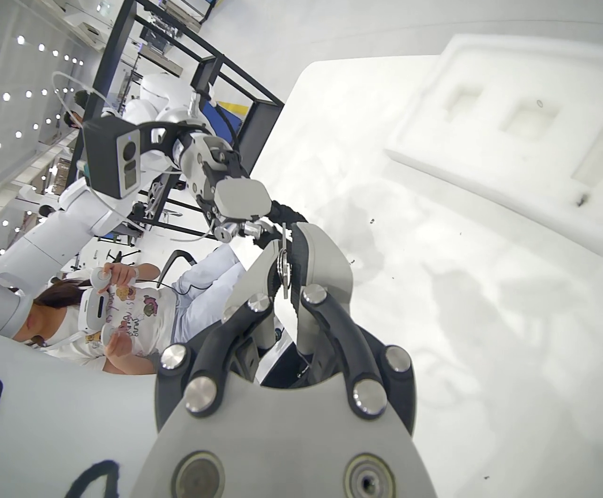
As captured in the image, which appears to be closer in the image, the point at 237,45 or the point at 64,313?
the point at 64,313

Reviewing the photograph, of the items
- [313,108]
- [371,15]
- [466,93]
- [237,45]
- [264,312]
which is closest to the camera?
[264,312]

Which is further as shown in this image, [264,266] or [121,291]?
[121,291]

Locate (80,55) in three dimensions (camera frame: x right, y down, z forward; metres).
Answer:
(-4.217, -3.606, 3.967)

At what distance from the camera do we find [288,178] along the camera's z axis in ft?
1.941

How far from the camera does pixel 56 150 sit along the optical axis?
160.10 inches

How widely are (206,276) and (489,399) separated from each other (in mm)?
870

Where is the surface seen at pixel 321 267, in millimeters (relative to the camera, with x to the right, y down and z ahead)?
(12, 13, 100)

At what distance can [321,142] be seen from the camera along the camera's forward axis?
0.532 metres

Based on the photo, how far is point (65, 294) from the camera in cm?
68.4

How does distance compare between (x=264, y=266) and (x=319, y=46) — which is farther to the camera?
(x=319, y=46)

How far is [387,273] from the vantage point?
1.170 ft

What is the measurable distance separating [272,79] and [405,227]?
2.040 m

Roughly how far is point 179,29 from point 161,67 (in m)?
3.722

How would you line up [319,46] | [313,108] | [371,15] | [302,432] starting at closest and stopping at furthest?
[302,432]
[313,108]
[371,15]
[319,46]

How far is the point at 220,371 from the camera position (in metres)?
0.061

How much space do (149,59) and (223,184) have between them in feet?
15.241

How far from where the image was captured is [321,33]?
5.023 ft

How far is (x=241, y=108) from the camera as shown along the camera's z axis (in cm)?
220.0

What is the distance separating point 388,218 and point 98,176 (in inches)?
14.98

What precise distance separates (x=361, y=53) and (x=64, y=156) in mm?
5701

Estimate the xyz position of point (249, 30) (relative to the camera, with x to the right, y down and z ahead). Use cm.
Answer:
(-51.5, -239.6, 247.4)

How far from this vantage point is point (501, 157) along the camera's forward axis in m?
0.251
